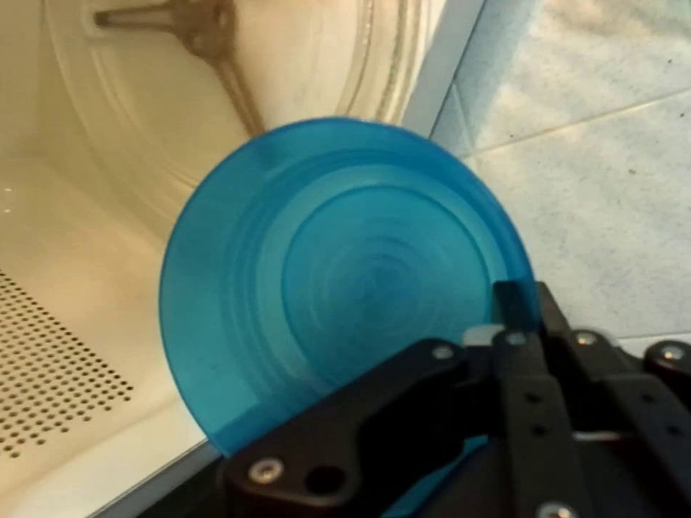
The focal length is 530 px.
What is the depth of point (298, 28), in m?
0.253
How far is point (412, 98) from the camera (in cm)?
23.1
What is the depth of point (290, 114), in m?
0.266
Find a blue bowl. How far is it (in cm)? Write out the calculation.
Location: (360, 276)
Endpoints: (161, 336), (480, 181)
Size in pixels = √((480 − 161)² + (336 − 181)²) = 355 px
True size ≈ 11.1 cm
Distance = focal length × true size ÷ size in pixels = 530 × 11.1 ÷ 355 = 16.6 cm
